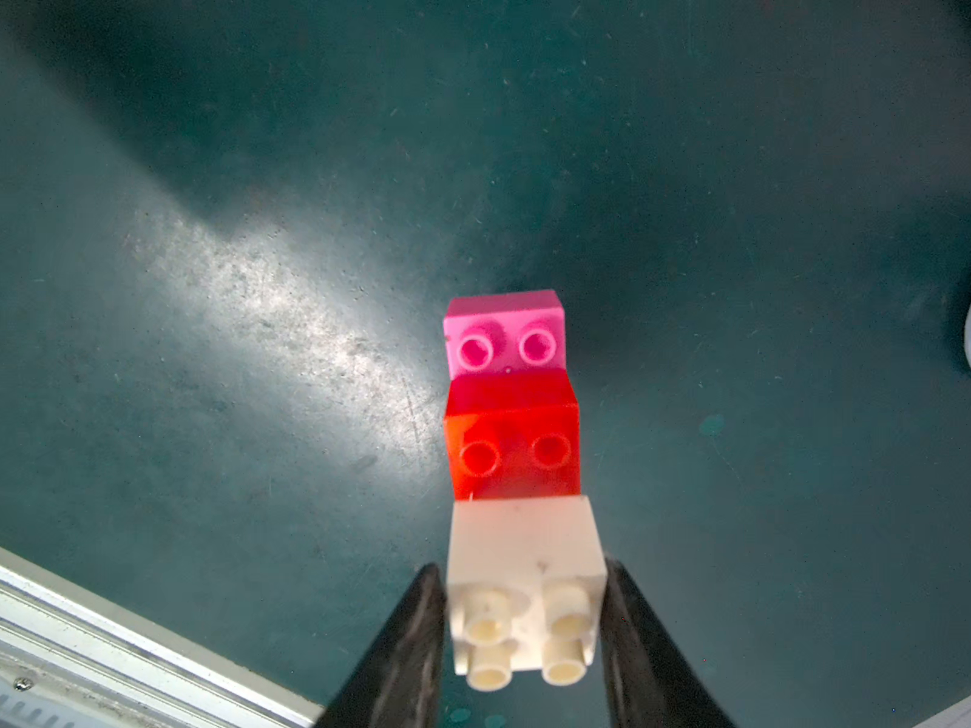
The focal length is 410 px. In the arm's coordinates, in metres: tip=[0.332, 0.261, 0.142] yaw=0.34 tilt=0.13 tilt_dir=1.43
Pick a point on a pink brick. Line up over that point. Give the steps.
Pink brick: at (504, 332)
Where the gripper would land: (513, 590)
Error right in the picture ≈ -0.001 m
Error up in the picture ≈ 0.049 m
Picture right, in the arm's axes = (cos(yaw), sin(yaw)) = (cos(0.34), sin(0.34)) = (0.943, 0.333)
Picture up, in the arm's axes = (-sin(yaw), cos(yaw)) = (-0.333, 0.943)
Move = error right × picture right + error up × picture up = -0.001 × (0.943, 0.333) + 0.049 × (-0.333, 0.943) = (-0.017, 0.046) m
Goal = tip + move = (0.332, 0.261) + (-0.017, 0.046) = (0.315, 0.307) m
Distance to move = √((-0.017)² + 0.046²) = 0.049 m
Lined up to begin with (within 0.02 m)? 0.049 ≥ 0.02, so no
